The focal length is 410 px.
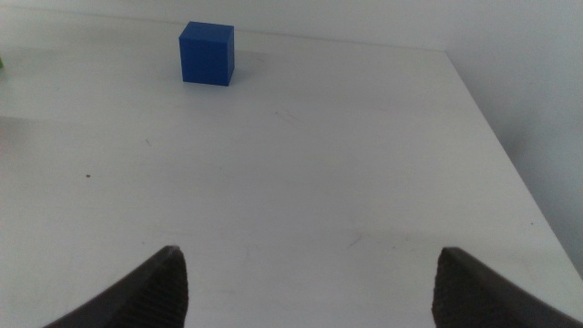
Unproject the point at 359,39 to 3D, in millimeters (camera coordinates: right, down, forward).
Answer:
(109, -186, 608)

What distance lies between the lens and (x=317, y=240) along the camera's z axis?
0.30 meters

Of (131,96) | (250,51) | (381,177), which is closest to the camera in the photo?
(381,177)

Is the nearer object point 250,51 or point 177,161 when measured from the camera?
point 177,161

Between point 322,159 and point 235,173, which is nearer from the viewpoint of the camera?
point 235,173

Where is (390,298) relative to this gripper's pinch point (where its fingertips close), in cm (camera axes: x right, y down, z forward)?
(6.1, 5.5, 15.2)

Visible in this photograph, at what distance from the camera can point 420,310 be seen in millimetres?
266

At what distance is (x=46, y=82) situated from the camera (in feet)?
1.46

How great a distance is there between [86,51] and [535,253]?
1.713 feet

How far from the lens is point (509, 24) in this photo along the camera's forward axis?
582 millimetres

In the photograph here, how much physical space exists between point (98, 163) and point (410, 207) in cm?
26.4

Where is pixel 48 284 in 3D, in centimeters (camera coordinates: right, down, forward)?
(-14.6, 7.3, 25.4)

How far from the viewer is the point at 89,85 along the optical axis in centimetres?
44.8

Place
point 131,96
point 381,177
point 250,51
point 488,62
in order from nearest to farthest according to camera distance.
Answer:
point 381,177 → point 131,96 → point 250,51 → point 488,62

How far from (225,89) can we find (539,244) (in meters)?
0.34

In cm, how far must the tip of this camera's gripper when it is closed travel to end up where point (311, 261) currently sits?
17.4

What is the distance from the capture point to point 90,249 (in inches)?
10.98

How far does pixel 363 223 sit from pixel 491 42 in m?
0.43

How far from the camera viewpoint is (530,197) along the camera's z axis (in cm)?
36.8

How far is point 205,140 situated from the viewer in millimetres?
388

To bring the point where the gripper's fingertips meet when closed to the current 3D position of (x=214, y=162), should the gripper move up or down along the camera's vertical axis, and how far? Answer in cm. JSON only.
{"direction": "up", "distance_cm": 3.5}

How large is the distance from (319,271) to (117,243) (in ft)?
0.46

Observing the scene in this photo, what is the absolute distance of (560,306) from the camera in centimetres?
27.8

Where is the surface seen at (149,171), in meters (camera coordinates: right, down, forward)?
(-0.114, 0.005, 0.346)

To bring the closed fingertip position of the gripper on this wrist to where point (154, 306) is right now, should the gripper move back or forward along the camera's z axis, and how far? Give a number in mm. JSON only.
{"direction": "back", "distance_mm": 25}

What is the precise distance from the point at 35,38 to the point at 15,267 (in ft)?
1.24
